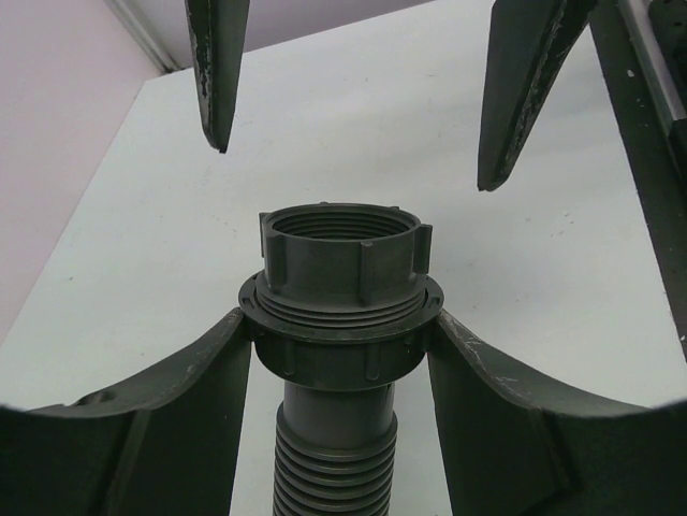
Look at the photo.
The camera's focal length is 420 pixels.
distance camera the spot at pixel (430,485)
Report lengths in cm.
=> Approximately 28.6 cm
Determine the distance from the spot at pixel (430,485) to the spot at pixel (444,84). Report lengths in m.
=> Approximately 0.423 m
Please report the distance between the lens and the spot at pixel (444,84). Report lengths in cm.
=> Approximately 49.5 cm
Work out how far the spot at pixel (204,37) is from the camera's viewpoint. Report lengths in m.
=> Approximately 0.121 m
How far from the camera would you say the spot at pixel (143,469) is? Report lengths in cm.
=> Approximately 6.6 cm
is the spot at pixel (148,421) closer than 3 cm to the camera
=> No
